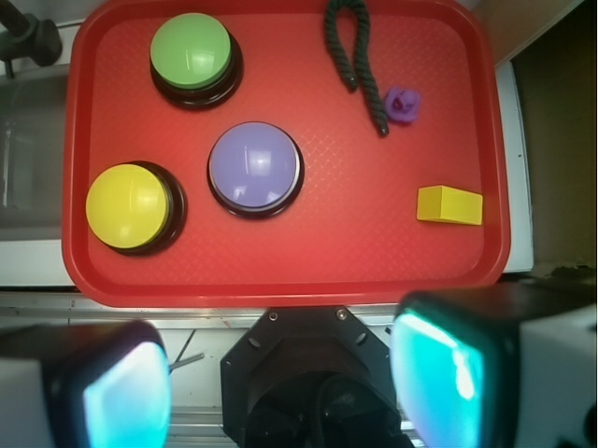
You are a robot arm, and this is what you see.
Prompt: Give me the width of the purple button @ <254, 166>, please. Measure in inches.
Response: 3.0 inches

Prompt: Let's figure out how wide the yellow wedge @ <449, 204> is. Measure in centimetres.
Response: 3.2 centimetres

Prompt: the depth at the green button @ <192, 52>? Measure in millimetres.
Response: 259 millimetres

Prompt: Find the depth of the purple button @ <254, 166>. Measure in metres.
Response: 0.258 metres

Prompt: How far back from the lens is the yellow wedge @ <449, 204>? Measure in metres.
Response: 0.272 metres

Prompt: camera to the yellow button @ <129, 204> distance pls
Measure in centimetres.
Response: 24.8 centimetres

